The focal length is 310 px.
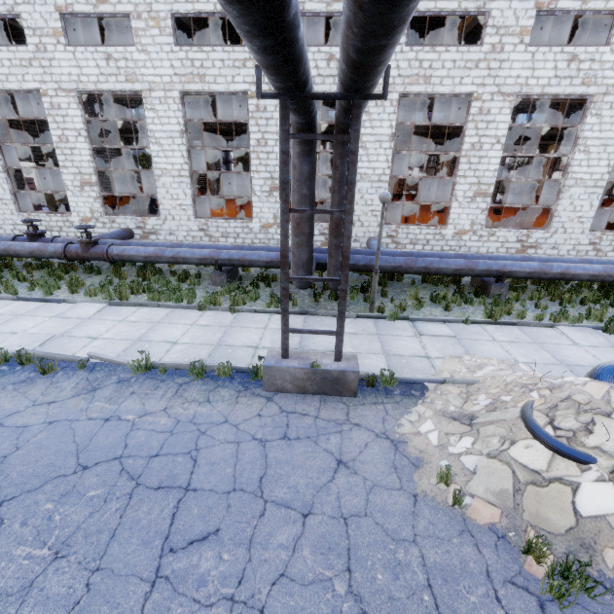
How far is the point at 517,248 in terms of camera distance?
47.4 feet

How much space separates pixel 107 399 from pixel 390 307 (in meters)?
7.84

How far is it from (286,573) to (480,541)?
2213mm

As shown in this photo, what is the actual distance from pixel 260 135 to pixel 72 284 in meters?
9.33

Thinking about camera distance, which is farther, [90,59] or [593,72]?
[90,59]

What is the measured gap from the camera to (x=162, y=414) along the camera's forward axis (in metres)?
5.29

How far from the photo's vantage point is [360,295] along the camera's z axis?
10.9m

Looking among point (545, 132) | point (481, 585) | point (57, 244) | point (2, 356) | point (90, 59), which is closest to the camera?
point (481, 585)

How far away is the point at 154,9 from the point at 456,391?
16804 millimetres

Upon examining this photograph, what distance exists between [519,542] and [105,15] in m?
19.5

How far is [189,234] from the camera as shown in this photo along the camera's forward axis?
15.2 meters

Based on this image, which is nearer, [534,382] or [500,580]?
[500,580]

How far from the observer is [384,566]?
3.28m

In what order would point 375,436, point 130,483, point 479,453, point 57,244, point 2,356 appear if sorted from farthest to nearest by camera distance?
point 57,244 > point 2,356 > point 375,436 > point 479,453 > point 130,483

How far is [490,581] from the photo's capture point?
3.19 m

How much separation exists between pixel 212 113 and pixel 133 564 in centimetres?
3409

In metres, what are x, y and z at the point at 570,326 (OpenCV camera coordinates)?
(7.38, 0.55, 8.75)

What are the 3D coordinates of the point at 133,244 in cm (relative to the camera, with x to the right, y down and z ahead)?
(-675, -242, 1211)

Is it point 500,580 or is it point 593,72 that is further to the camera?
point 593,72

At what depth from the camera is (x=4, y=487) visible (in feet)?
13.1

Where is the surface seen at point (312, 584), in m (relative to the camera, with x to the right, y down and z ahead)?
(0.06, 2.80, 3.12)

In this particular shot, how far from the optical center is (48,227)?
15583mm

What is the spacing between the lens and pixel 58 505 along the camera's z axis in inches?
149
